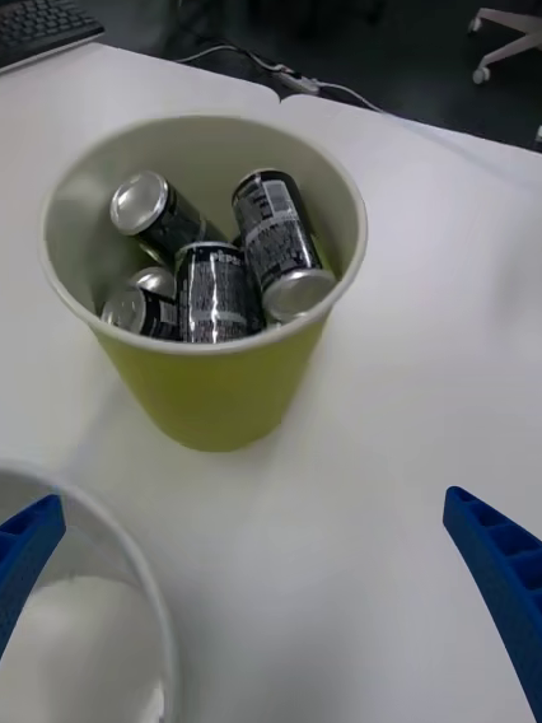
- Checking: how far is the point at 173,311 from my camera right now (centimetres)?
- 37.3 centimetres
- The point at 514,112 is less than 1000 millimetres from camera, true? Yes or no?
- no
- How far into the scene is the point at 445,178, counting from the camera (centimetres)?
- 67.8 centimetres
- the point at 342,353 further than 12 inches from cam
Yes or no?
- yes
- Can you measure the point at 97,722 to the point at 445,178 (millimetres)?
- 704 millimetres
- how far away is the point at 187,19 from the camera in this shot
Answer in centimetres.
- 268.8 centimetres
